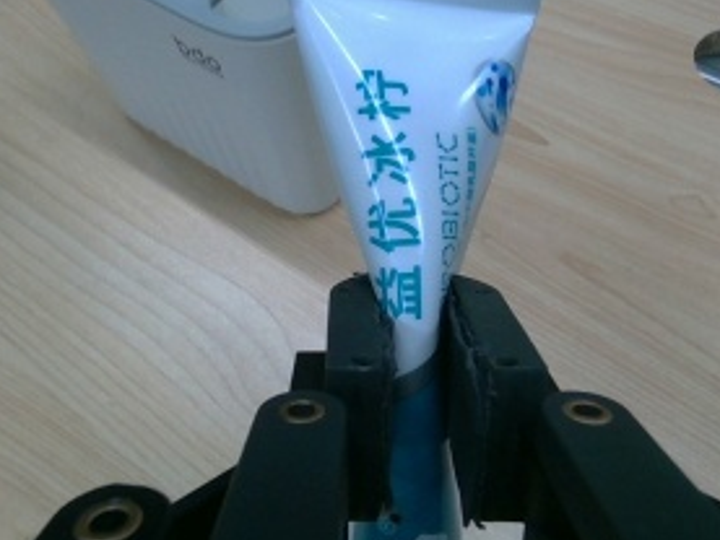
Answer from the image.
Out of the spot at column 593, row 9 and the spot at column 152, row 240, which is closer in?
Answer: It looks like the spot at column 152, row 240 is nearer.
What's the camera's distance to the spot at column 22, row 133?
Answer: The camera is 309 millimetres from the spot at column 22, row 133.
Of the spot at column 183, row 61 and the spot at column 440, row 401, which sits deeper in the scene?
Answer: The spot at column 183, row 61 is farther.
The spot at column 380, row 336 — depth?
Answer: About 84 millimetres.
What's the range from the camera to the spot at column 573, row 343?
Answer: It's roughly 241 millimetres from the lens.
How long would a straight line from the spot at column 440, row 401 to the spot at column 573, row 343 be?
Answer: It comes to 167 millimetres.
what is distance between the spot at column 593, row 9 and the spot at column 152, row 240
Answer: Roughly 273 millimetres.
